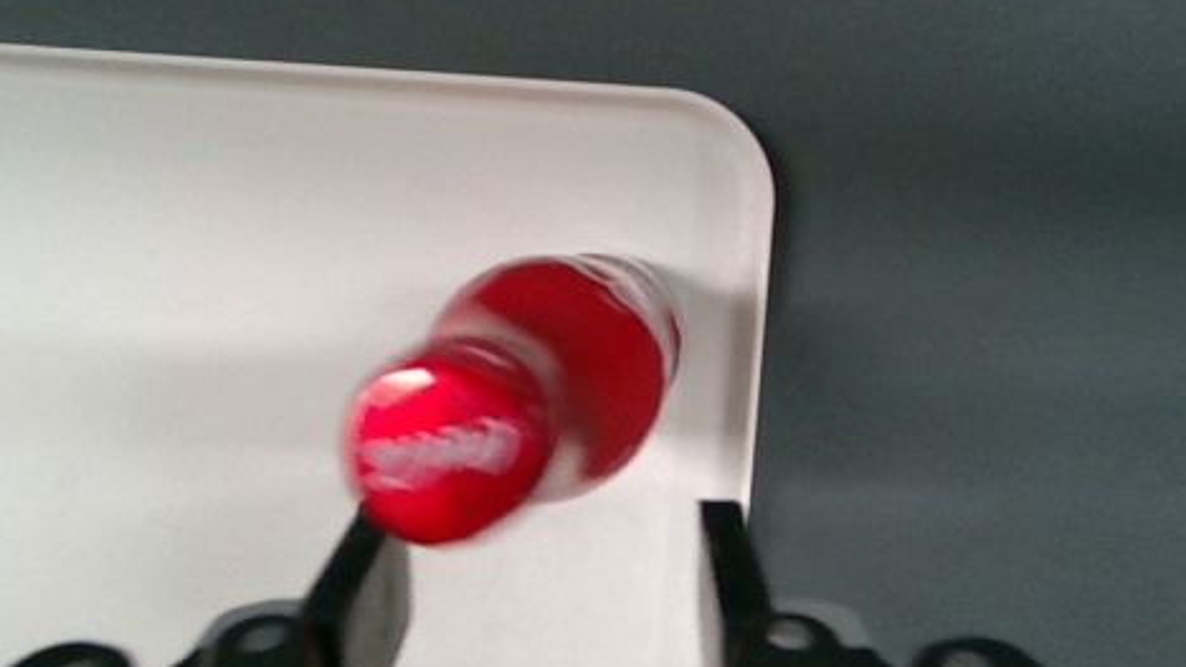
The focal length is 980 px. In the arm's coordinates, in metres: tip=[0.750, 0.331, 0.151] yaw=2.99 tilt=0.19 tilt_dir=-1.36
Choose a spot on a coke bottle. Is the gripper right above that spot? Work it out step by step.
Coke bottle: at (515, 401)
Spot straight below the gripper: (608, 404)
Gap right in the image ≈ 0.001 m
Gap up in the image ≈ 0.027 m
Image right, in the arm's axes = (cos(yaw), sin(yaw)) = (cos(2.99), sin(2.99)) = (-0.989, 0.151)
Image up, in the arm's axes = (-sin(yaw), cos(yaw)) = (-0.151, -0.989)
Move = gap right × image right + gap up × image up = 0.001 × (-0.989, 0.151) + 0.027 × (-0.151, -0.989) = (-0.005, -0.027) m
Goal = tip + move = (0.750, 0.331) + (-0.005, -0.027) = (0.745, 0.304) m
Length of the move = √((-0.005)² + (-0.027)²) = 0.027 m
Lined up (within 0.02 m)? 0.027 ≥ 0.02, so no
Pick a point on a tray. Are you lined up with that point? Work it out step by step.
Tray: at (82, 287)
Spot straight below the gripper: (608, 404)
Gap right in the image ≈ -0.177 m
Gap up in the image ≈ 0.040 m
Image right, in the arm's axes = (cos(yaw), sin(yaw)) = (cos(2.99), sin(2.99)) = (-0.989, 0.151)
Image up, in the arm's axes = (-sin(yaw), cos(yaw)) = (-0.151, -0.989)
Move = gap right × image right + gap up × image up = -0.177 × (-0.989, 0.151) + 0.040 × (-0.151, -0.989) = (0.169, -0.066) m
Goal = tip + move = (0.750, 0.331) + (0.169, -0.066) = (0.919, 0.265) m
Length of the move = √(0.169² + (-0.066)²) = 0.181 m
Lined up (within 0.02 m)? 0.181 ≥ 0.02, so no
